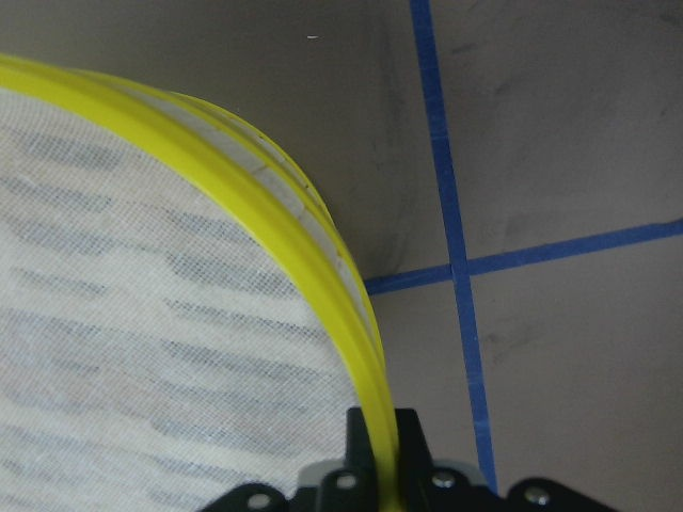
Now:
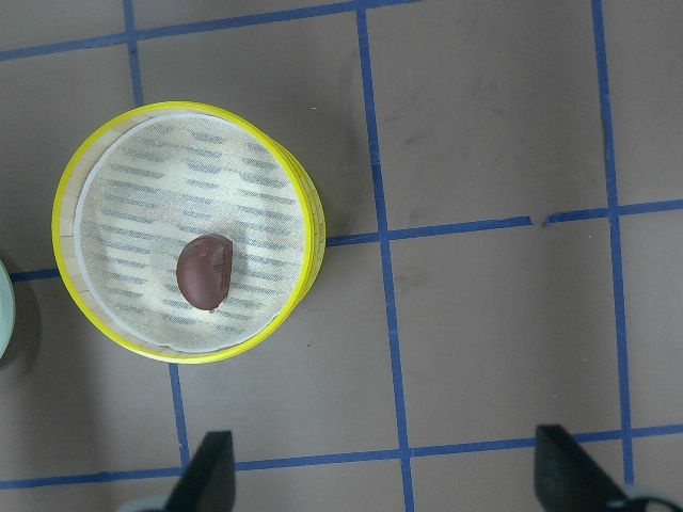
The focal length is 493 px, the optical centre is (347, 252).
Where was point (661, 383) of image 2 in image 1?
out of view
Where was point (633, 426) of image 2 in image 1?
out of view
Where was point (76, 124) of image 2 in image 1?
out of view
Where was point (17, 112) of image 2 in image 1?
out of view
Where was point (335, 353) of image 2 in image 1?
hidden
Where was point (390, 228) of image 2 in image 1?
[470, 256]
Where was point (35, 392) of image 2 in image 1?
out of view
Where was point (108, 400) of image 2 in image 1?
out of view
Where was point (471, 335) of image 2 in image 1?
[609, 415]
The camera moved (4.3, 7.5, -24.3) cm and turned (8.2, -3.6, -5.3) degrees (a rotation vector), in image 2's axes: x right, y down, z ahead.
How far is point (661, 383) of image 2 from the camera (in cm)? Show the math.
In image 1: out of view, so can't triangulate
Estimated depth: about 52.2 cm
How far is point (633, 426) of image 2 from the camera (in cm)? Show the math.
In image 1: out of view, so can't triangulate
Estimated depth: about 52.8 cm
